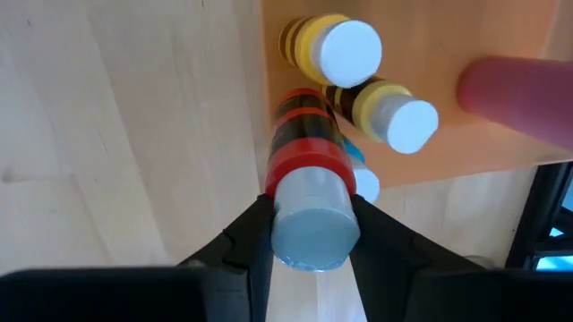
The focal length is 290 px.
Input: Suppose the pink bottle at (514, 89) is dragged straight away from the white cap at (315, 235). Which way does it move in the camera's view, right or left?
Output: Right.
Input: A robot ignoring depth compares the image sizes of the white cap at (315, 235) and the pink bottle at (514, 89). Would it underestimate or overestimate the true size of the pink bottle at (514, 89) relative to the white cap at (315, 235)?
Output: Underestimate.
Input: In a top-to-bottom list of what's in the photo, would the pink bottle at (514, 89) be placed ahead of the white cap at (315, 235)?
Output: Yes.
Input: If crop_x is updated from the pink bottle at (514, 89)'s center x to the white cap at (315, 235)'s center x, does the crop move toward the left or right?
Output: Left.
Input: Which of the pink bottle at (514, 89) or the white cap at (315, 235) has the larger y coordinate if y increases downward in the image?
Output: The white cap.
